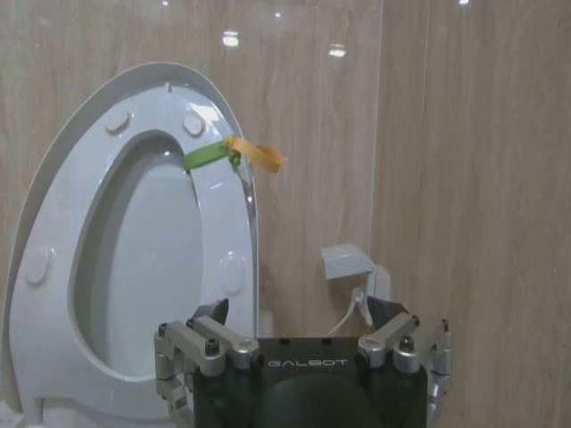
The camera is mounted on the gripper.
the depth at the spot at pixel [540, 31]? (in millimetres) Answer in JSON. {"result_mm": 323}
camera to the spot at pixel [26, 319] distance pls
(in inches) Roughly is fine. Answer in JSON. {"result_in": 17}
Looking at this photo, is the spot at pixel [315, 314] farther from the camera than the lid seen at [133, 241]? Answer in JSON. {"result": true}
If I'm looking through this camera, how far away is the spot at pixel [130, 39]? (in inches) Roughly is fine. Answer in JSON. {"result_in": 29}
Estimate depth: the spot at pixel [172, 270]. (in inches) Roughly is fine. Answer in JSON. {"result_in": 20}
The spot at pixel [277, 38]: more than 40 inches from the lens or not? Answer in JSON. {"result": false}
